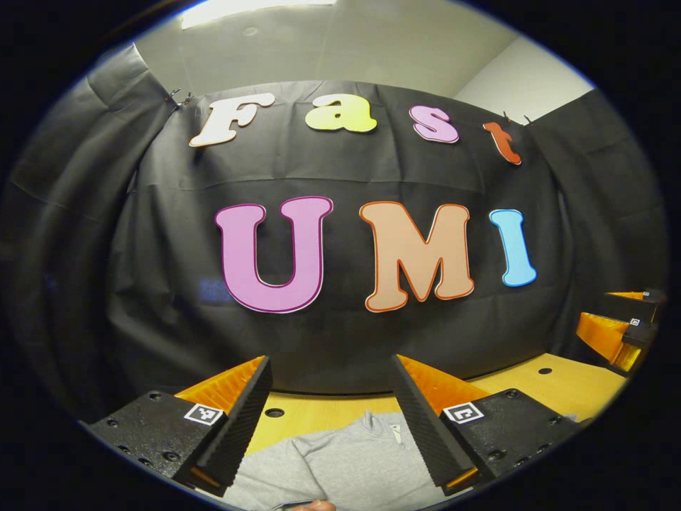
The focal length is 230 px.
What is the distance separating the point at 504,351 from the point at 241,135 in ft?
3.735

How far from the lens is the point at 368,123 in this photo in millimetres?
627

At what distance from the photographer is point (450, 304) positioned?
55.8 cm

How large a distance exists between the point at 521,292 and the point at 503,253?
156 millimetres

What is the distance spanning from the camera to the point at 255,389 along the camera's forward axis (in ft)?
0.304

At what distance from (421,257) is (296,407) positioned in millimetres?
570

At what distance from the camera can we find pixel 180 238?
53.6 centimetres

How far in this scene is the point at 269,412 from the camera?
435 mm

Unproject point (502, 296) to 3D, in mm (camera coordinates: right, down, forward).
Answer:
(486, 136, 543)

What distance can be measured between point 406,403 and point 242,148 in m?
0.754

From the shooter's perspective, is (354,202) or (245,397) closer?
(245,397)

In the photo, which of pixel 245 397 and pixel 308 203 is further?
pixel 308 203

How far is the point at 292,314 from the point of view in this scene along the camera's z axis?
0.550 m

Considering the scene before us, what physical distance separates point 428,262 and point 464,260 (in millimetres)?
117

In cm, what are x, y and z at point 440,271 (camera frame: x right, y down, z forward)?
(27.1, 4.8, 56.9)

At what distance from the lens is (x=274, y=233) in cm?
56.7

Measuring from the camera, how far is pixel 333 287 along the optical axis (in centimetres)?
56.1

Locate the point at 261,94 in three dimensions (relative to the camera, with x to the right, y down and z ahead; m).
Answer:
(-0.287, -0.689, 0.610)

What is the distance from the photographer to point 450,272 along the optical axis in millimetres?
567

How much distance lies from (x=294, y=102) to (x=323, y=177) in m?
0.384
